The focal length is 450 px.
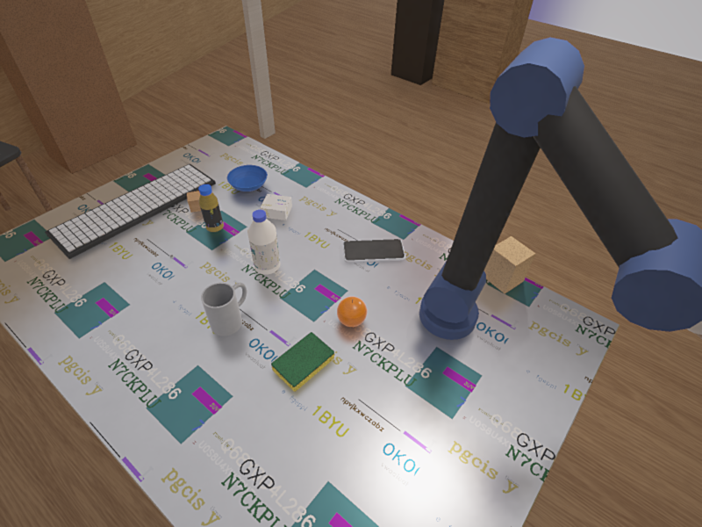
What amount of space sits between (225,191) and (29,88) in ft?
5.51

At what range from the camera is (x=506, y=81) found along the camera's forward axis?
1.889 ft

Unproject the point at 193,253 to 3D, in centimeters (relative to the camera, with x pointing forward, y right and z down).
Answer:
(112.6, -39.6, -2.5)

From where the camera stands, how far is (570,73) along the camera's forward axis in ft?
1.87

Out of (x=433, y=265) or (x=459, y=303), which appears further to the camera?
(x=433, y=265)

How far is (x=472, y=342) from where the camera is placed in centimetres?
95.8

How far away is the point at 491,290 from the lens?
106.2 centimetres

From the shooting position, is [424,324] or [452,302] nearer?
[452,302]

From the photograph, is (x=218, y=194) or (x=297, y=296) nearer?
(x=297, y=296)

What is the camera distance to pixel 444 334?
3.107ft

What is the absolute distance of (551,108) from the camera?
1.860 ft

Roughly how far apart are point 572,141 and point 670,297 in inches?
8.53

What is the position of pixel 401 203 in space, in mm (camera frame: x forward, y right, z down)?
(2474, 278, -332)

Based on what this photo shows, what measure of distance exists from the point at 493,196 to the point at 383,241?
1.560ft

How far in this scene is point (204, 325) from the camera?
3.194 ft

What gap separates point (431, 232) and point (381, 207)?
0.16 meters

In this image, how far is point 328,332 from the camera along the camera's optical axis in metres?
0.97
